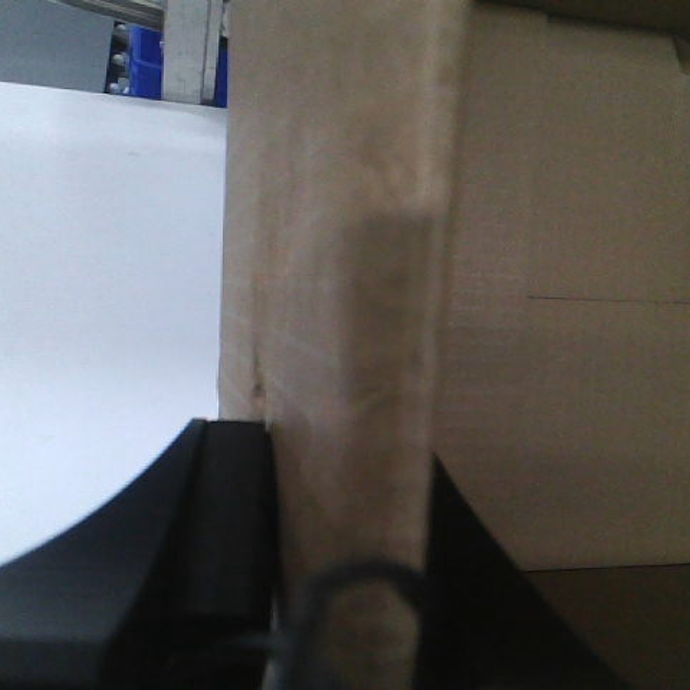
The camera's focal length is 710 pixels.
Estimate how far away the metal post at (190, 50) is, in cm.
72.3
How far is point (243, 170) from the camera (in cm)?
18.7
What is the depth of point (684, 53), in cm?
35.6
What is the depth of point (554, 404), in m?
0.343
